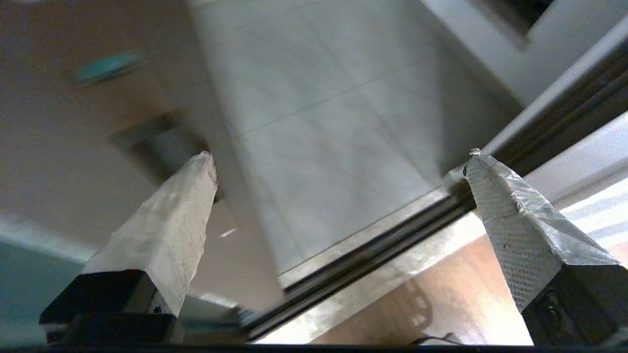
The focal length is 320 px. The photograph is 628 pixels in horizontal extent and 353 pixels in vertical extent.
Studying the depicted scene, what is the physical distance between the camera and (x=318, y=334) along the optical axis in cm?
109.8

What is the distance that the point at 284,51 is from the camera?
1671 millimetres

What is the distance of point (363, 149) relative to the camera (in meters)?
1.457

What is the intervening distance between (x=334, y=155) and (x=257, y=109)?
1.431ft

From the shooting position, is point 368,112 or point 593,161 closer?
point 593,161

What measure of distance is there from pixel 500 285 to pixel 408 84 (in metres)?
1.017

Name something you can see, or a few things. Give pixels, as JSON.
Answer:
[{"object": "brown stile", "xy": [73, 147]}, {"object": "recessed slot handle", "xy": [151, 139]}]

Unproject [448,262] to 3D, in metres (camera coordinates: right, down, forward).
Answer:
(0.514, 0.313, 1.220)

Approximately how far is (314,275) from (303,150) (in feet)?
1.804

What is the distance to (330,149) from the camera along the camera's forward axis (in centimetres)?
144.9

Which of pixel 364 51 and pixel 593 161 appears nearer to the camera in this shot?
pixel 593 161

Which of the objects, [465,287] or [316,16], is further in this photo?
[316,16]

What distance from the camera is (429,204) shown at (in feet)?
4.446

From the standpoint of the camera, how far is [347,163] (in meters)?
1.422

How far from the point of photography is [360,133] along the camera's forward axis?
1.491 metres

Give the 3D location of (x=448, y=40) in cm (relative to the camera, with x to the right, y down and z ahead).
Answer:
(74.3, -78.4, 175.7)

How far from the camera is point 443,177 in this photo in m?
1.413

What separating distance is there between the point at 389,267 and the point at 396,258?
0.149 feet
